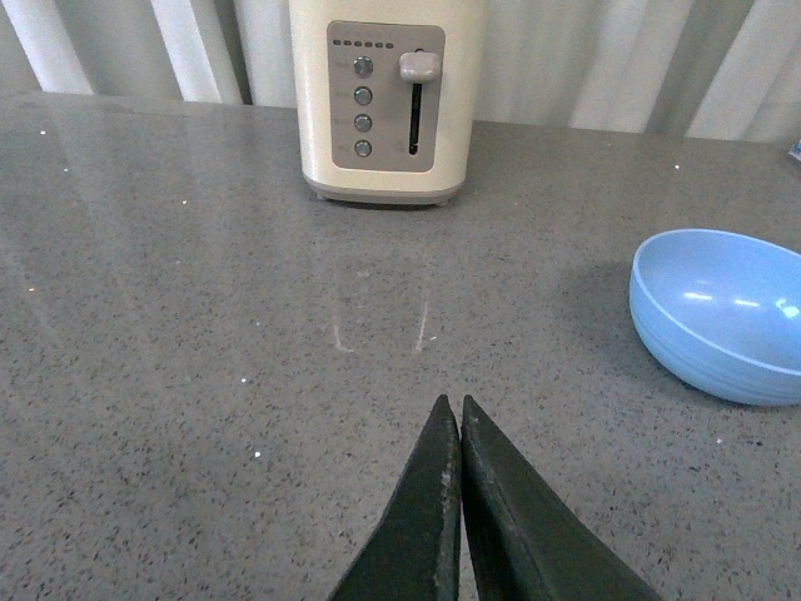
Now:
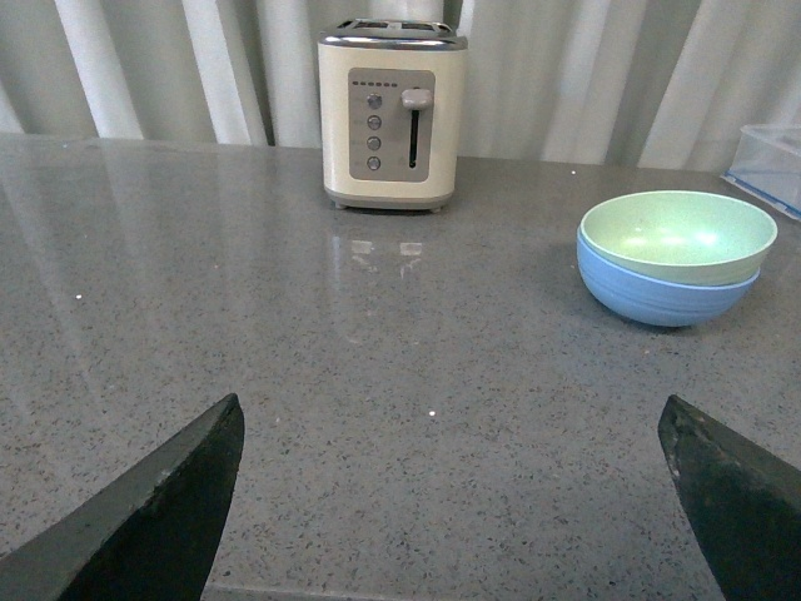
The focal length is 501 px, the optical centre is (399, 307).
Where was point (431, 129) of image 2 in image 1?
[437, 105]
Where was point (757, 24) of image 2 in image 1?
out of view
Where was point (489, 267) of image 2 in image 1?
[509, 294]
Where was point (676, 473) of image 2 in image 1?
on the gripper
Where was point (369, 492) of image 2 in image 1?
out of view
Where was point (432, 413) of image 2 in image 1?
hidden
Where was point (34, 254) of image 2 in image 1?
out of view
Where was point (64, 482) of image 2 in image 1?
out of view
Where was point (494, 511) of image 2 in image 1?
out of view
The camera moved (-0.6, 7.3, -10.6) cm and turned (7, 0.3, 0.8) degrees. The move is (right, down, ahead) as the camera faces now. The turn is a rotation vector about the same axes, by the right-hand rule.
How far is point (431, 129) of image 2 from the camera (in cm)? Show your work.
In image 1: (437, 105)
Lens distortion: small
Without the rotation = (437, 105) rotated by (-7, -0.3, -0.8) degrees = (431, 173)
Parallax in y = 173 - 129 = 44 px
Pixels from centre = 173 - 307 = -134 px
Depth = (focal length · move down - pixels from centre · move ahead) / parallax = (501 · 7.3 - (-134) · (-10.6)) / 44 = (3657.3 - 1420.4) / 44 = 2236.9 / 44 = 50.8 cm
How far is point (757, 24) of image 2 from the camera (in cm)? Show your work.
In image 1: out of view, so can't triangulate
Depth by eye ≈ 67.6 cm
